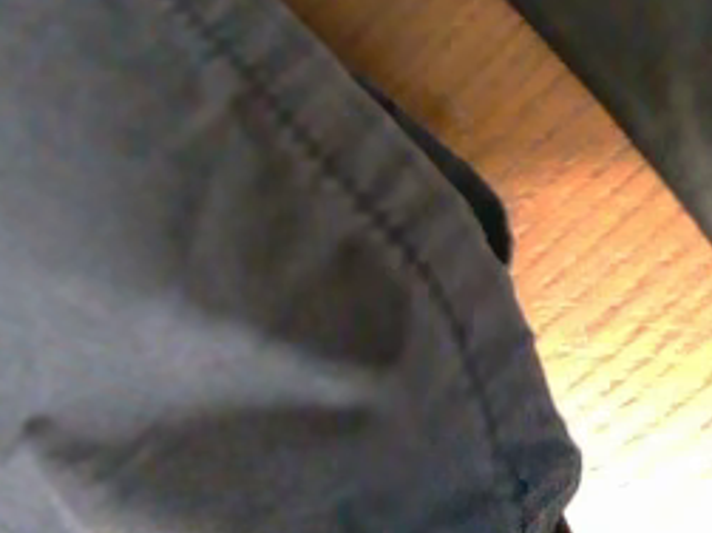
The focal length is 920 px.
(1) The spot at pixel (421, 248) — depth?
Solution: It's roughly 0.168 m from the lens.
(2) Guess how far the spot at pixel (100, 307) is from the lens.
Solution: The depth is 0.188 m.
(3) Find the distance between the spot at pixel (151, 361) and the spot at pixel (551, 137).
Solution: Straight line: 0.088 m.
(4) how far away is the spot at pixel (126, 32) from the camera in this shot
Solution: The spot at pixel (126, 32) sits about 0.178 m away.
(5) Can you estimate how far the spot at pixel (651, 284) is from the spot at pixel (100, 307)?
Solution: approx 0.105 m
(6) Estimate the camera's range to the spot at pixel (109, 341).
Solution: About 0.189 m.
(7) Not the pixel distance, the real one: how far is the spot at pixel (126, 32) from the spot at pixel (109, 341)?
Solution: Estimated: 0.059 m.
